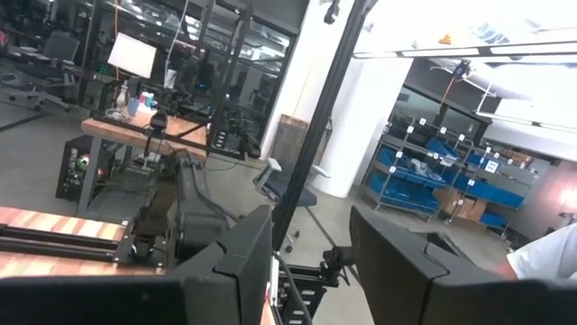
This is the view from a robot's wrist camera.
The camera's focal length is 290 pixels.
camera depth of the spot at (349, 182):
454.3 centimeters.
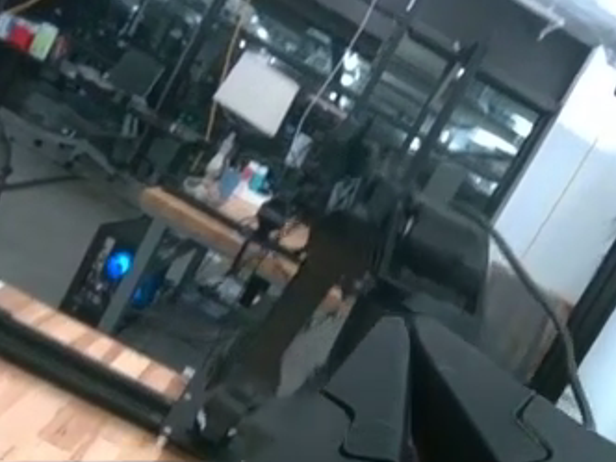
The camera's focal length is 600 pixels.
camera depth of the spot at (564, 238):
424.6 centimeters.
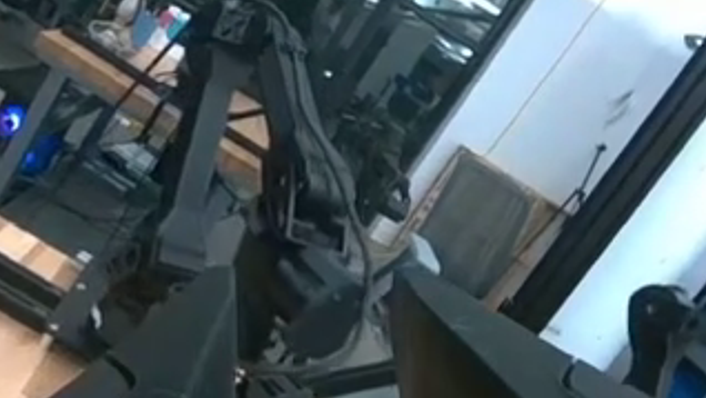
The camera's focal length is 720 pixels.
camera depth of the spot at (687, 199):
400.2 centimeters.
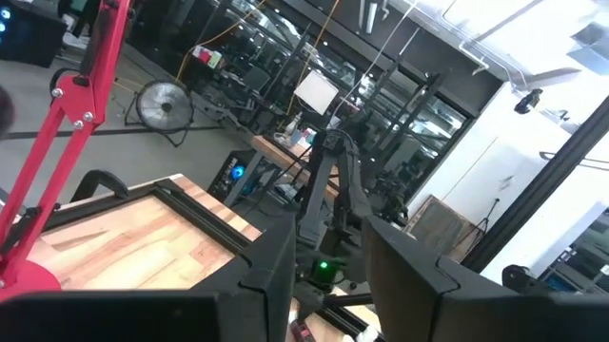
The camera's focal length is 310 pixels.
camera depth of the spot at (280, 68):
426.5 centimeters.
